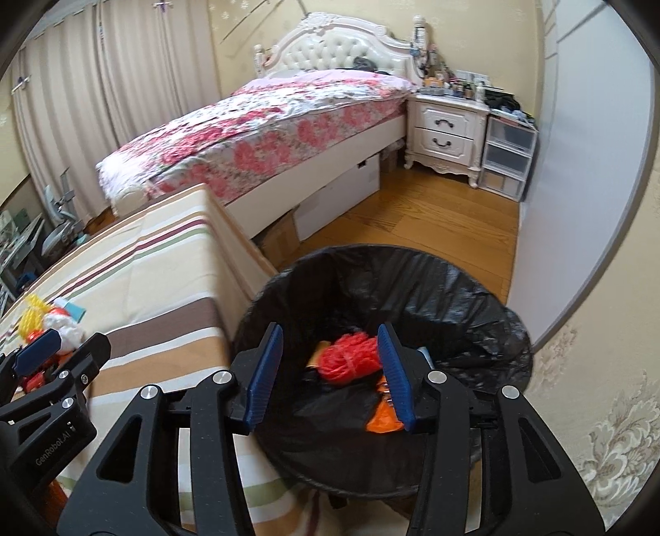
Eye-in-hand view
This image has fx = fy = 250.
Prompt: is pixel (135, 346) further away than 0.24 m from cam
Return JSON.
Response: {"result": false}

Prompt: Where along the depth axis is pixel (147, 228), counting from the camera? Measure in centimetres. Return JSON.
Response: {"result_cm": 27.2}

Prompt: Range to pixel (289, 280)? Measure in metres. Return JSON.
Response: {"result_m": 0.285}

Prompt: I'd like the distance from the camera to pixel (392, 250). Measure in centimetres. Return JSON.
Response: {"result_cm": 30.1}

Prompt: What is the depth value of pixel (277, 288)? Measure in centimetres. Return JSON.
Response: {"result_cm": 27.8}

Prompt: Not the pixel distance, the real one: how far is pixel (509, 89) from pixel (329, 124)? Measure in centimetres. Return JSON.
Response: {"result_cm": 144.0}

